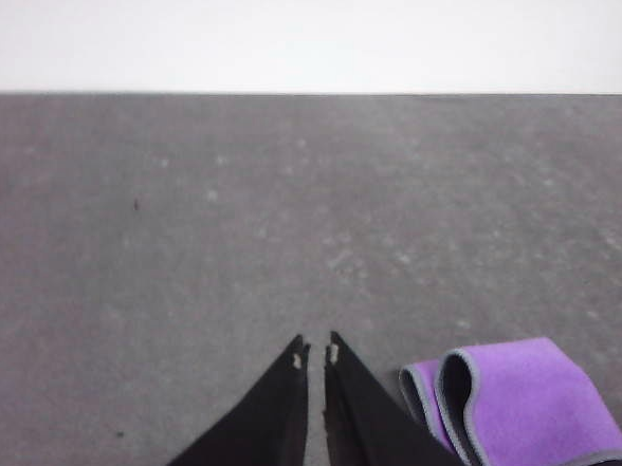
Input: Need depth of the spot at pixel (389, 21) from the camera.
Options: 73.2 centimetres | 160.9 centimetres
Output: 73.2 centimetres
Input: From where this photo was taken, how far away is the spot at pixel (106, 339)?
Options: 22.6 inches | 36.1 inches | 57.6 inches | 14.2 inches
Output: 14.2 inches
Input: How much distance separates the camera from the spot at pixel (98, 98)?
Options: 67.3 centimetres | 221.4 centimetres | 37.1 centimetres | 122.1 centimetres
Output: 67.3 centimetres
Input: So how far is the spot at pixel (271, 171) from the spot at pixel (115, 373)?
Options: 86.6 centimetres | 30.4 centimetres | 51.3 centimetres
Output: 30.4 centimetres
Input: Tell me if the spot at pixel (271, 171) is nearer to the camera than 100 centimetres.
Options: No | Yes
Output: Yes
